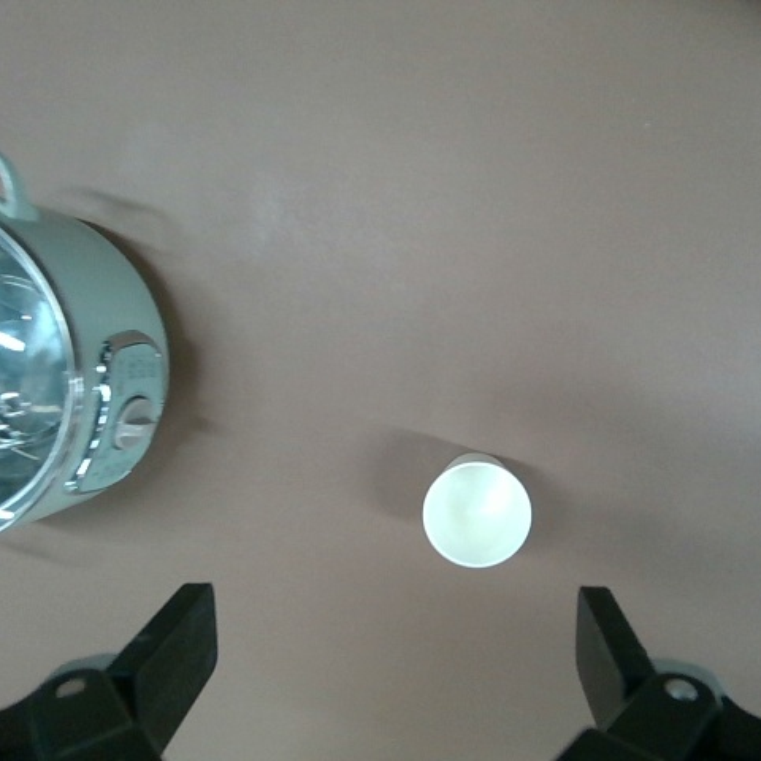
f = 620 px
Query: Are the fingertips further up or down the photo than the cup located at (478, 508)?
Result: In the photo, the fingertips appear further down.
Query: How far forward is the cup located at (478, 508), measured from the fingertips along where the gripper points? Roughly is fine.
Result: 0.28m along the approach axis.
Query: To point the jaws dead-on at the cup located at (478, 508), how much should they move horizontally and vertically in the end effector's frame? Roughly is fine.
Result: You'd move 0.04m right and 0.05m down.
